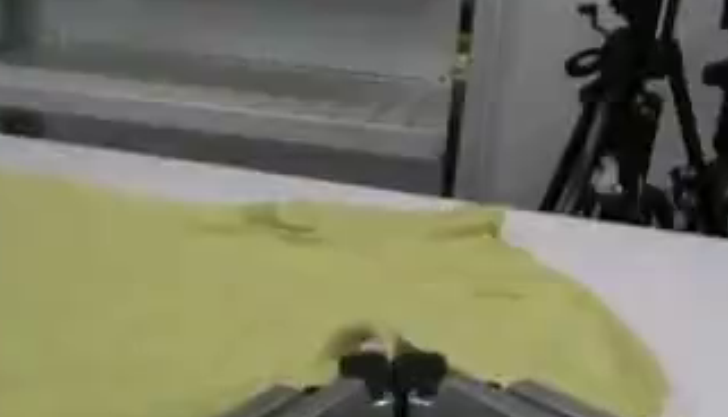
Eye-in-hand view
Query: Which of these two is further from the camera: pixel (574, 332), pixel (327, 50)? Reply in plain English.
Result: For pixel (574, 332) versus pixel (327, 50), the deeper object is pixel (327, 50).
Query: Which of these two is further from the camera: pixel (604, 318), pixel (434, 230)? Reply in plain English.
Result: For pixel (604, 318) versus pixel (434, 230), the deeper object is pixel (434, 230).
Query: what is distance of pixel (527, 159) to the camera
Reply in plain English.
Result: Pixel (527, 159) is at a depth of 1.53m.
Query: Distance from camera to pixel (100, 23): does it exceed 0.7m?
Result: Yep
